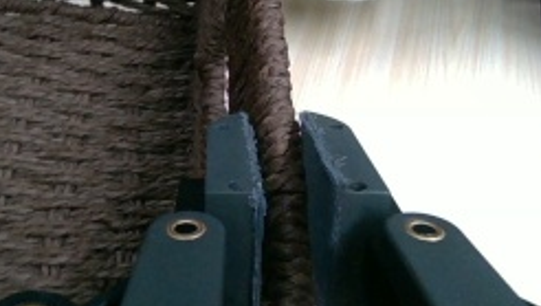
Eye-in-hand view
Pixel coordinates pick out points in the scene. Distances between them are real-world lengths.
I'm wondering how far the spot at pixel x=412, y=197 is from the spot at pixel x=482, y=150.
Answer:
~61 mm
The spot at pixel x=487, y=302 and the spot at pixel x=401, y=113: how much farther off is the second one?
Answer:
~224 mm
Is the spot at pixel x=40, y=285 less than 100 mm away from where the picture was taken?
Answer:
nope
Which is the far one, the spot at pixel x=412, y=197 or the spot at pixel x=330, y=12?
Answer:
the spot at pixel x=330, y=12
